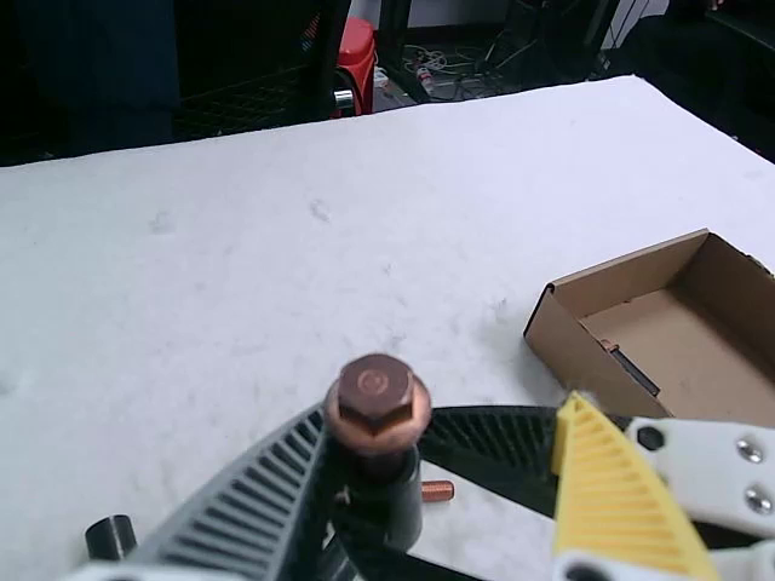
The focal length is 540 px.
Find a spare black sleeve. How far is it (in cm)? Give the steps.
Position in the image: (110, 533)
Edges: (86, 544), (133, 534)
Span in pixels = sqrt((133 - 86)^2 + (544 - 534)^2) = 48 px
Actual span: about 2.3 cm
Distance from the camera = focal length * actual span / span in pixels = 540 * 2.3 / 48 = 25.9 cm
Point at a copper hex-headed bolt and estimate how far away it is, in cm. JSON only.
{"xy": [378, 403], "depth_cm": 11.3}
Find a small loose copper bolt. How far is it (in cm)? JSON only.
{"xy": [436, 490], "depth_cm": 31.4}
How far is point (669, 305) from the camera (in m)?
0.475
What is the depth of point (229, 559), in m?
0.082
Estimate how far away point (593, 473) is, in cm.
10.2
